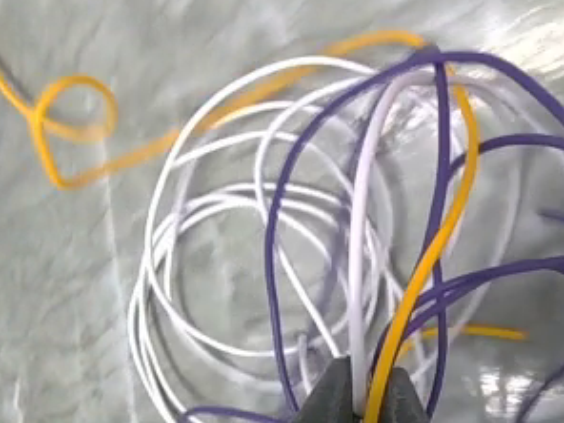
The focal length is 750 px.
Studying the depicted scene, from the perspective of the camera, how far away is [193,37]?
8.15 inches

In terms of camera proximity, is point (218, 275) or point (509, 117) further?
point (218, 275)

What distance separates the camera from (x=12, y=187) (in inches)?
9.45

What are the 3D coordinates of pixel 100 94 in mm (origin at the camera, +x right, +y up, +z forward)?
(-49, 32, 222)

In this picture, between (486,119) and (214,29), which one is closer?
(486,119)

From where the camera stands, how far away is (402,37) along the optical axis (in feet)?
0.60

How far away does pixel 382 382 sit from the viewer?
0.13m

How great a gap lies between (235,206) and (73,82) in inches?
2.31

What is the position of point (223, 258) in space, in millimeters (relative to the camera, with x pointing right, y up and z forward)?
(-16, -13, 213)

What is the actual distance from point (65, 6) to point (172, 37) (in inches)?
1.33

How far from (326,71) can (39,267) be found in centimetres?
11.1

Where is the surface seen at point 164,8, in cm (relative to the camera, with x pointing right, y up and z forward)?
(-3.0, 5.2, 20.9)

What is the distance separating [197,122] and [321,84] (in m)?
0.04

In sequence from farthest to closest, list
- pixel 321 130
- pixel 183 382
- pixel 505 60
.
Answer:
pixel 183 382 > pixel 321 130 > pixel 505 60

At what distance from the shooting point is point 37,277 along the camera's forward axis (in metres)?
0.24

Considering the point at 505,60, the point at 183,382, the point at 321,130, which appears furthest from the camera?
the point at 183,382

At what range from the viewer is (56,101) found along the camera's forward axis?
0.749ft

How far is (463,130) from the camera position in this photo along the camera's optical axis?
0.586 ft

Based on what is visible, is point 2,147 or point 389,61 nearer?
point 389,61

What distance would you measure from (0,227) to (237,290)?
81 mm

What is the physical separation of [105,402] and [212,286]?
0.187 feet

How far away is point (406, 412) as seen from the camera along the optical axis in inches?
4.33

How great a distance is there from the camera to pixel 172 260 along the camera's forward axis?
22.0 cm
